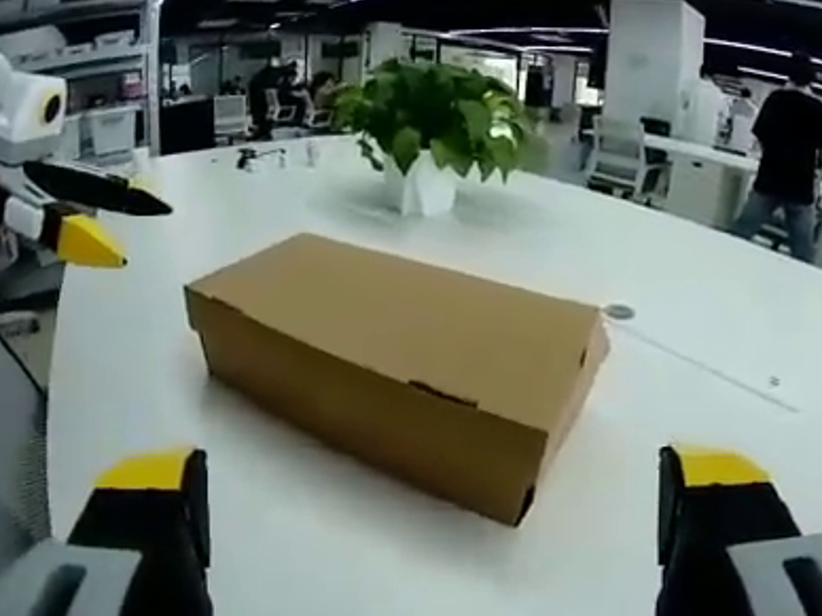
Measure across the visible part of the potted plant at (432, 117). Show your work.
True span ≈ 23.7 cm
Endpoints: (394, 59), (468, 173)
Span in the image = √((468 - 394)² + (173 - 59)²) = 136 px
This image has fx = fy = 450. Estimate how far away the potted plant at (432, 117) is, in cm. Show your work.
Depth = focal length · true span / span in the image = 450 · 23.7 / 136 = 78.4 cm
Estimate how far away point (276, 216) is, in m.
0.804
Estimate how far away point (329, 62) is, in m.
5.938
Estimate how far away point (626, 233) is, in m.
0.809
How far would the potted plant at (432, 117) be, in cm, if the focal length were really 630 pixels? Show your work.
Depth = focal length · true span / span in the image = 630 · 23.7 / 136 = 109.8 cm
